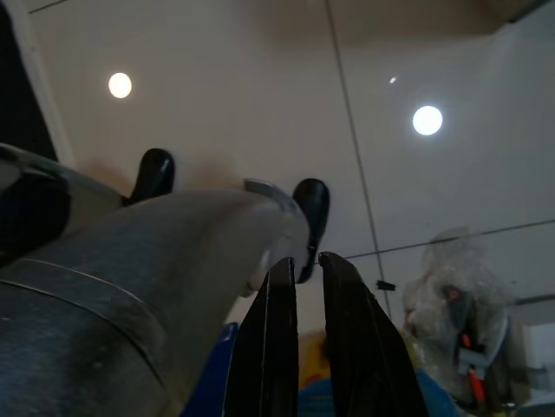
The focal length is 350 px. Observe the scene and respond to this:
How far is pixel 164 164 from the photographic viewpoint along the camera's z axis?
64.4cm

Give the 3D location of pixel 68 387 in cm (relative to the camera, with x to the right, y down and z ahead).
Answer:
(-6.4, 5.6, 10.6)

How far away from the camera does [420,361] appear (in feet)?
1.955

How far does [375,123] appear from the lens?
0.591 metres

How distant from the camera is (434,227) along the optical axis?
0.598 metres

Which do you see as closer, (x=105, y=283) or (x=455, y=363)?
(x=105, y=283)

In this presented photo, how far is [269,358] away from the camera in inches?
2.88

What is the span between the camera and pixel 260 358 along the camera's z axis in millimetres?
72

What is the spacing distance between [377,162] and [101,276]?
0.544m

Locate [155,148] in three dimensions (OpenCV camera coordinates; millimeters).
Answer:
(-226, -103, 651)

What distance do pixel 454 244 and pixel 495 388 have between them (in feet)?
0.768

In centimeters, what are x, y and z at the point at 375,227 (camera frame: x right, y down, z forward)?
(17.4, 4.0, 62.0)

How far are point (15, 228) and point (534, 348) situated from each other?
2.165 feet

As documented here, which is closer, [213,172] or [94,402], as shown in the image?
[94,402]

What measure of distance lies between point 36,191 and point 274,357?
0.332 m

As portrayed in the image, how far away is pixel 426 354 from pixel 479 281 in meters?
0.153

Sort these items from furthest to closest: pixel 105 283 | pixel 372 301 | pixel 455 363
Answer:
1. pixel 455 363
2. pixel 105 283
3. pixel 372 301

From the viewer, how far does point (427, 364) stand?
59.0 cm

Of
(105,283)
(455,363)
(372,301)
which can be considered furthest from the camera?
(455,363)

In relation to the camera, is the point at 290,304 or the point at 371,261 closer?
the point at 290,304

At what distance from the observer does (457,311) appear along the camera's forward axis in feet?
1.856

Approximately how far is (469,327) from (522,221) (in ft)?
0.633

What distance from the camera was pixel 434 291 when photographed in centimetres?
59.6
